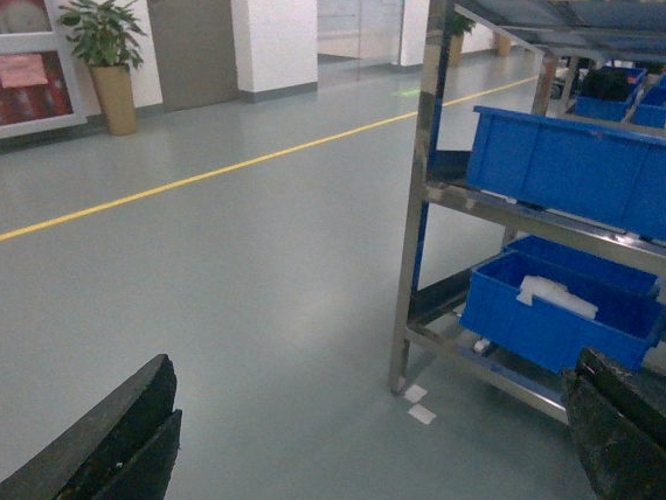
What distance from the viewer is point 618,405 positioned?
0.08 meters

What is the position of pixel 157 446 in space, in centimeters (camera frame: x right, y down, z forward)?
(-3.3, 3.7, 8.8)

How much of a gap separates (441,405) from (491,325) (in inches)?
12.88

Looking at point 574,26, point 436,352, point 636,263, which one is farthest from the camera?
point 436,352

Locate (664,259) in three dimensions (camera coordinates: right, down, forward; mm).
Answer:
(567, 17, 803)

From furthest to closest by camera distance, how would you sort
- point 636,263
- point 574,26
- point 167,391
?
point 574,26 > point 636,263 > point 167,391

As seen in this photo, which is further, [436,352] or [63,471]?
[436,352]

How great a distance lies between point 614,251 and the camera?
85.0cm

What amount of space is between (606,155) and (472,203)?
262 mm

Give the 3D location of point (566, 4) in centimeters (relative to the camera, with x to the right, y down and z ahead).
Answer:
(41.2, -43.6, 84.5)

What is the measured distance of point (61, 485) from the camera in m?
0.07

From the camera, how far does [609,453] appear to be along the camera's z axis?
8.5cm

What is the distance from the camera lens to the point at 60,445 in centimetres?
7.3

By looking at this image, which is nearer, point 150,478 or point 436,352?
point 150,478

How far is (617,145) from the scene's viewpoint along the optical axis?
33.99 inches

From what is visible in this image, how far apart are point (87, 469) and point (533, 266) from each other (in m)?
1.51

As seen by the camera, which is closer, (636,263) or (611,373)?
(611,373)

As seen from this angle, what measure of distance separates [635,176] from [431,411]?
83.8 centimetres

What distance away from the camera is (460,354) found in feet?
3.89

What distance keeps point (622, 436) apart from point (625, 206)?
3.080ft

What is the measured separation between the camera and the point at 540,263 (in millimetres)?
1419

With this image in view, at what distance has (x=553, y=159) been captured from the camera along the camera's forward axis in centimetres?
94.1
